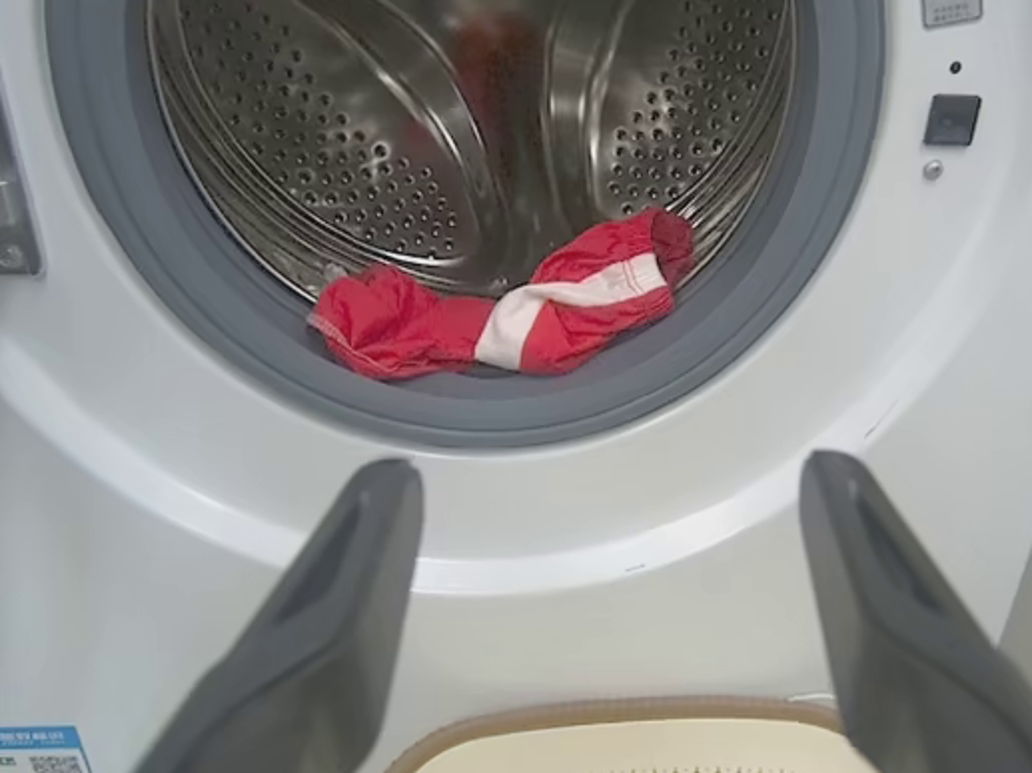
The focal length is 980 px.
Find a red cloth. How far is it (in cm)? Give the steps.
Position in the image: (398, 330)
Edges: (330, 347), (686, 274)
Span in the image = sqrt((686 - 330)**2 + (347 - 274)**2) = 363 px
Actual span ~ 18.5 cm
Depth = focal length * actual span / span in the image = 980 * 18.5 / 363 = 49.9 cm
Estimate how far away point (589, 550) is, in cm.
52.2
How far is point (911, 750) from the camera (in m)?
0.07
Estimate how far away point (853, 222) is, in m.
0.45
